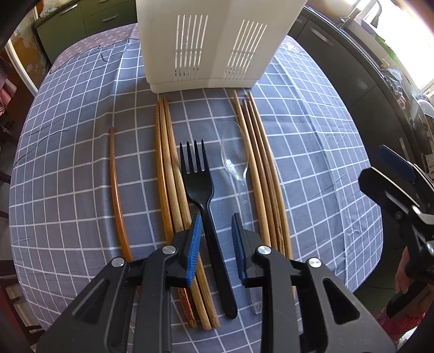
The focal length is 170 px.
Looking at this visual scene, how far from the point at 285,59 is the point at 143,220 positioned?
0.35 metres

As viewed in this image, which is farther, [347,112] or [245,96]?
[347,112]

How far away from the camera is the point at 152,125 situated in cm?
15.3

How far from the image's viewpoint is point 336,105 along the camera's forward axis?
9.14 inches

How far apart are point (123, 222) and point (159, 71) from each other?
0.472 feet

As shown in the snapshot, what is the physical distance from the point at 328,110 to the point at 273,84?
11.1 centimetres

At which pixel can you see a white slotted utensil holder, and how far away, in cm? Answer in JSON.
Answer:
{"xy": [206, 40], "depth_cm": 10.8}

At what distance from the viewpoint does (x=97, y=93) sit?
0.498ft

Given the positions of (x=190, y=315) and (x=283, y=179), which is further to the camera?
(x=283, y=179)

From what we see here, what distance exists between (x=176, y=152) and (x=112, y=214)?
82 mm

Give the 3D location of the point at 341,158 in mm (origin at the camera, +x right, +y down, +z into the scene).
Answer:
(186, -29, 194)

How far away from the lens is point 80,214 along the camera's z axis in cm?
11.6

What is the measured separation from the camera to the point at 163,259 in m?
0.07

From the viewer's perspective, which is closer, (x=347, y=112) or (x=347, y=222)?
(x=347, y=222)

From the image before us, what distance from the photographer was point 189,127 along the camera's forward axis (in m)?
0.16

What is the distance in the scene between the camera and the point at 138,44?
7.37 inches

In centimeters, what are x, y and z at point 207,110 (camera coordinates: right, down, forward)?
(-0.9, -7.1, 16.8)

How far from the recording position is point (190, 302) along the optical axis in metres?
0.11

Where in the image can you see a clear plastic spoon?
(237, 162)

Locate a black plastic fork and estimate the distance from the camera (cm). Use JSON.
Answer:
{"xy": [202, 196], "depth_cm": 14.1}
